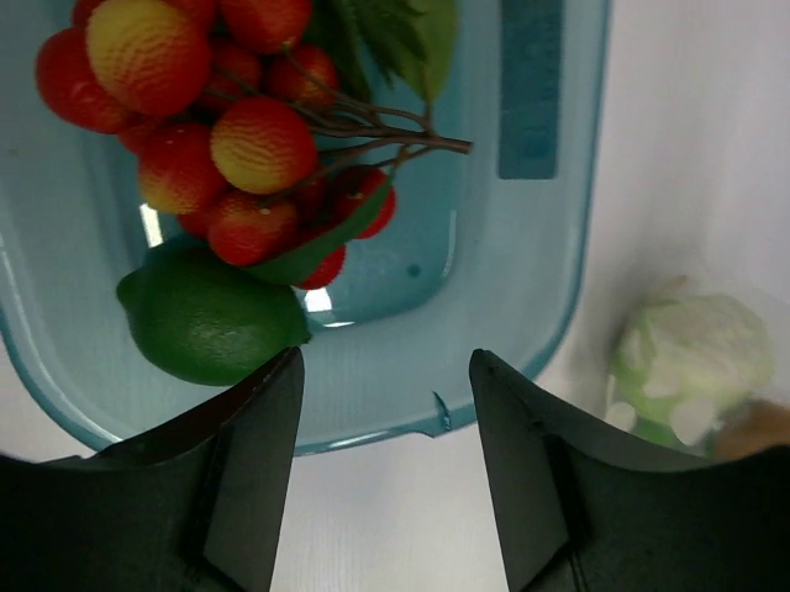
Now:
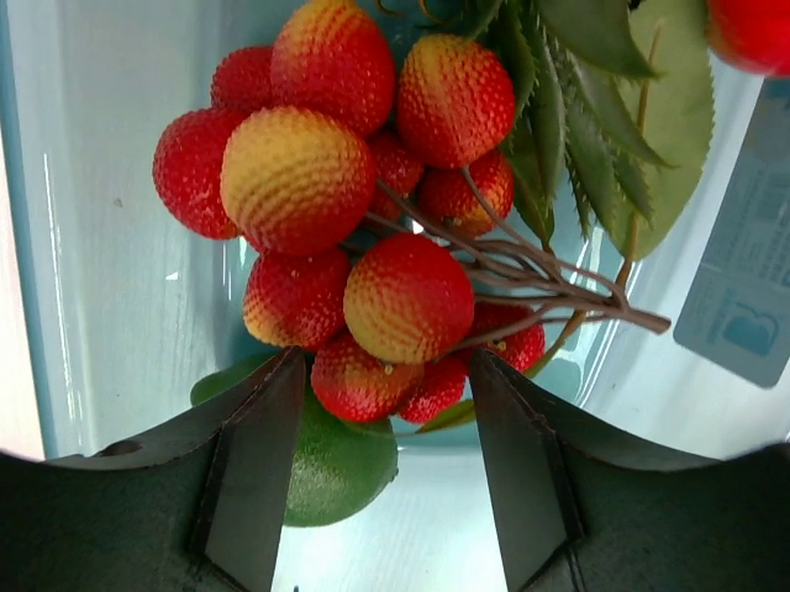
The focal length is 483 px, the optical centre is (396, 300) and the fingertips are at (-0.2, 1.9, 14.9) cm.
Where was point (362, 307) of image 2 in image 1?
[222, 143]
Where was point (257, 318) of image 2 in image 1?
[149, 184]
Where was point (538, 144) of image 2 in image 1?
[341, 29]
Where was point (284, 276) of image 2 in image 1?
[162, 145]
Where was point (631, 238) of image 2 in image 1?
[424, 85]
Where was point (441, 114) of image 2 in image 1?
out of view
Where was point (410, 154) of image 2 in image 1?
[244, 50]
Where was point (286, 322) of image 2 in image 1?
[173, 183]
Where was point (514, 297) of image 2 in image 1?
[351, 147]
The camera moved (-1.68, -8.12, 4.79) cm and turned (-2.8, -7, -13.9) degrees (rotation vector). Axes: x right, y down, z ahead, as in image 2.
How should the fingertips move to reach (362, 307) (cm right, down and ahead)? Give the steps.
In image 1: (222, 143)
Lens distortion: small
Corrected for the turn = (222, 143) rotated by (2.8, 7, 13.9) degrees = (327, 92)
Shift in y = 92 - 307 = -215 px
Pixels from centre = 92 - 300 = -208 px
Depth = (focal length · move down - pixels from centre · move ahead) / shift = (483 · (-8.12) - (-208) · 4.79) / (-215) = (-3921.96 - (-996.32)) / (-215) = -2925.64 / (-215) = 13.6 cm
Right of the camera = (x - centre x) · depth / focal length = (362 - 396) · 13.6 / 483 = -1.0 cm
Down from the camera = (y - centre y) · depth / focal length = (307 - 300) · 13.6 / 483 = 0.2 cm
From the fingertips = (right, down, depth) - fingertips = (-1.0, 0.2, 13.6) - (-0.2, 1.9, 14.9) = (-0.8, -1.7, -1.3) cm
Would closing now pinch that exact spot? no
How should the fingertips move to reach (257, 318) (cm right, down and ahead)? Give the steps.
In image 1: (149, 184)
Lens distortion: small
Corrected for the turn = (149, 184) rotated by (2.8, 7, 13.9) degrees = (252, 118)
Shift in y = 118 - 318 = -200 px
Pixels from centre = 118 - 300 = -182 px
Depth = (focal length · move down - pixels from centre · move ahead) / shift = (483 · (-8.12) - (-182) · 4.79) / (-200) = (-3921.96 - (-871.78)) / (-200) = -3050.18 / (-200) = 15.3 cm
Right of the camera = (x - centre x) · depth / focal length = (257 - 396) · 15.3 / 483 = -4.4 cm
Down from the camera = (y - centre y) · depth / focal length = (318 - 300) · 15.3 / 483 = 0.6 cm
From the fingertips = (right, down, depth) - fingertips = (-4.4, 0.6, 15.3) - (-0.2, 1.9, 14.9) = (-4.2, -1.3, 0.4) cm
Would closing now pinch that exact spot? maybe
